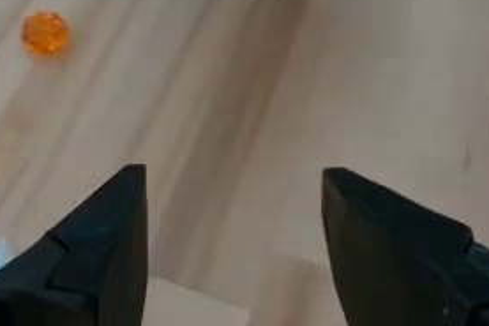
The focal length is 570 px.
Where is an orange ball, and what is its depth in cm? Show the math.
Location: (45, 25)
Endpoints: (22, 34), (69, 34)
Size in the image = 69 - 22 = 47 px
Real size ≈ 2.4 cm
Depth = focal length * real size / size in the image = 570 * 2.4 / 47 = 29.1 cm
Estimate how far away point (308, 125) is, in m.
0.266
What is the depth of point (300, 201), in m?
0.243
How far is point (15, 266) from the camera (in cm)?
6.6
